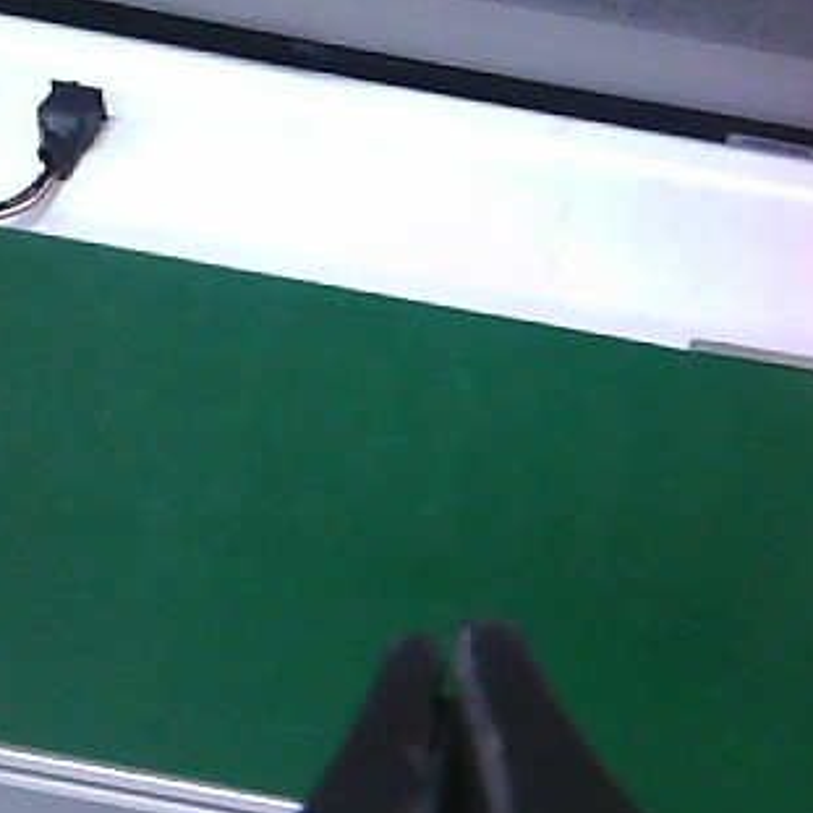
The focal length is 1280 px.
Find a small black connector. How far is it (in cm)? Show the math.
Position in the image: (74, 111)
Edge pixels: (44, 160), (89, 86)
Apparent span = √((89 − 44)² + (160 − 86)²) = 87 px
Physical span ≈ 3.5 cm
Depth = focal length × physical span / apparent span = 1280 × 3.5 / 87 = 51.5 cm
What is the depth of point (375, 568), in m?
0.32
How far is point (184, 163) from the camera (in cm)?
49.8
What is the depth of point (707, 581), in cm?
32.3
